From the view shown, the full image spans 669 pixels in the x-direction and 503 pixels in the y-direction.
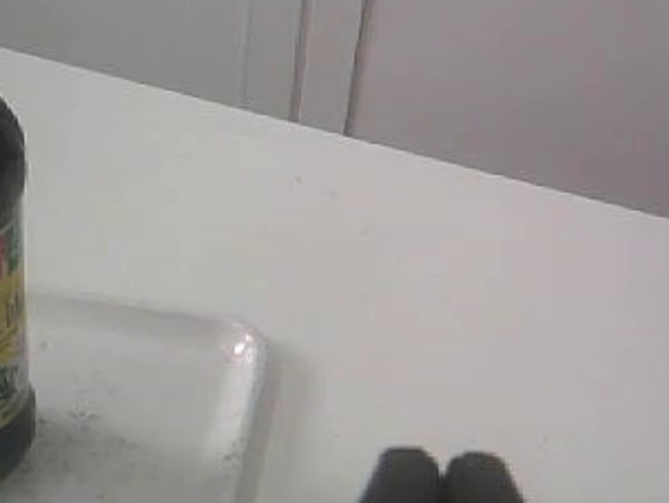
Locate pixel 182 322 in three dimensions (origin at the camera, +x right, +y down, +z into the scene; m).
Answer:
(-0.076, 0.036, 0.565)

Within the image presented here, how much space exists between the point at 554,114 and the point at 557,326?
59.0 centimetres

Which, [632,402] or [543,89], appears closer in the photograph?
[632,402]

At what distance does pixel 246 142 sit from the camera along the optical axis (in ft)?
2.372

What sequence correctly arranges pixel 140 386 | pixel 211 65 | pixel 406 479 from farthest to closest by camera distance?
pixel 211 65 > pixel 140 386 > pixel 406 479

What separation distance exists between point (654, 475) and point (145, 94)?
1.402 ft

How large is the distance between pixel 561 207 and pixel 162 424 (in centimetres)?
31.3

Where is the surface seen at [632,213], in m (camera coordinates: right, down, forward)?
(0.196, -0.025, 0.704)

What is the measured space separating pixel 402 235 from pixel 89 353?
20.1 centimetres

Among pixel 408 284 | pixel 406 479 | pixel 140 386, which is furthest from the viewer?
pixel 408 284

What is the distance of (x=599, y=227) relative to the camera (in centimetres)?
68.8

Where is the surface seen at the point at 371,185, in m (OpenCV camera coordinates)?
(0.023, -0.043, 0.698)

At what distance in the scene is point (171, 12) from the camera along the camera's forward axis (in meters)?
1.238

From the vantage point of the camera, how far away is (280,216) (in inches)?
26.02

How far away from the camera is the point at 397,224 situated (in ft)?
2.182

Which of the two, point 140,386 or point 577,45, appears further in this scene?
point 577,45

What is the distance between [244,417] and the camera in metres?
0.518

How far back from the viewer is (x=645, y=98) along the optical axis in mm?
1104

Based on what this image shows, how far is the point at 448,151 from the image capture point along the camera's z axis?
1222 millimetres

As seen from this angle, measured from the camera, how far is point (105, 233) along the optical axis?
629 mm

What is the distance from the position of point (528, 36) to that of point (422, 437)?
0.683 m

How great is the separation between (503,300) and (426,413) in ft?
0.351

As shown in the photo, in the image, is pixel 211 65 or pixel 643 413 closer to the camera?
pixel 643 413
